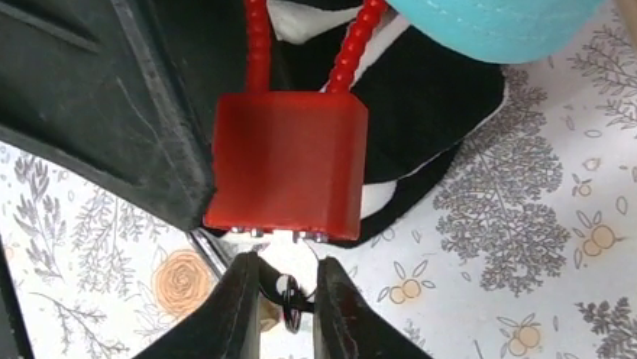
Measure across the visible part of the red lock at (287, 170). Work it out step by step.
Actual size: about 2.9 cm
Edges: (282, 229), (295, 91)
Apparent size = sqrt((295 - 282)^2 + (229 - 91)^2) = 139 px
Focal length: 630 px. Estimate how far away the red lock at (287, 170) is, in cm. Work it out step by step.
Depth = focal length * actual size / apparent size = 630 * 2.9 / 139 = 13.1 cm
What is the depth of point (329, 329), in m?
0.10
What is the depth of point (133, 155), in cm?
11.6
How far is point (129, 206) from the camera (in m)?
0.40
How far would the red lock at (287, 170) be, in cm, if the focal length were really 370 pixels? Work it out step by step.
Depth = focal length * actual size / apparent size = 370 * 2.9 / 139 = 7.7 cm
